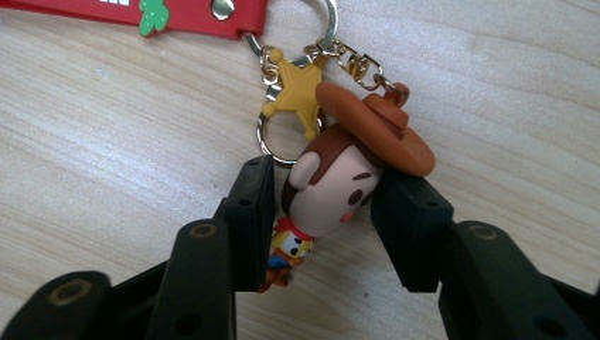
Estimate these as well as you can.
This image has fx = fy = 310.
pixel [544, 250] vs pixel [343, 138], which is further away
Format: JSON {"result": "pixel [544, 250]"}
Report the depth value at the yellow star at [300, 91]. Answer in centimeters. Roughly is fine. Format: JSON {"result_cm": 10}
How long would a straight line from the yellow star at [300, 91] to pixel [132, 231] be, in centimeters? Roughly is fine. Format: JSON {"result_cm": 8}
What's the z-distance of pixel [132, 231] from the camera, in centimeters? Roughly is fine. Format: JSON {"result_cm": 11}
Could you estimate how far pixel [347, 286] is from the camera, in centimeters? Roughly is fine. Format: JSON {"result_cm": 11}
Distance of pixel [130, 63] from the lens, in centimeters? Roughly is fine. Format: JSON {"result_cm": 10}
